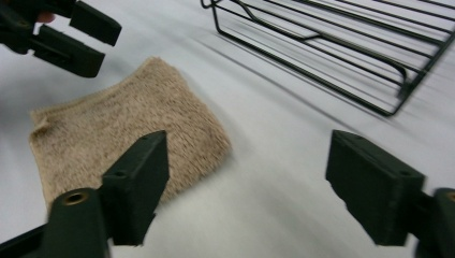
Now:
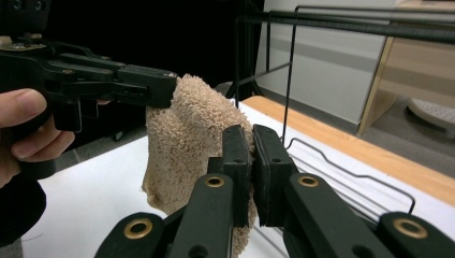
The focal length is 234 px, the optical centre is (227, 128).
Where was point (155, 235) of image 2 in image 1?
on the gripper
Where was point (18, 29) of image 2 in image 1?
moved
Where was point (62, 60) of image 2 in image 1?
moved
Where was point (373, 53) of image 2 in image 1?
out of view
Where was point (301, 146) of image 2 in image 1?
out of view
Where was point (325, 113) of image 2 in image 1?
out of view
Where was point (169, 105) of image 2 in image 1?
moved
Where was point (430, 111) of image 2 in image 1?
out of view
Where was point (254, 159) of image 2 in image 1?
on the gripper
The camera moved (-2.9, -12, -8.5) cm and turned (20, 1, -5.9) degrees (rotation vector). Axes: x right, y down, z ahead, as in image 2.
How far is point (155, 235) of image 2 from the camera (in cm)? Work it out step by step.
Match in image 1: it moves with the camera, so can't triangulate
Depth ≈ 5.2 cm
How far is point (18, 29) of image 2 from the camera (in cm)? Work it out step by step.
Match in image 1: it moved, so can't triangulate
Depth ≈ 16.7 cm
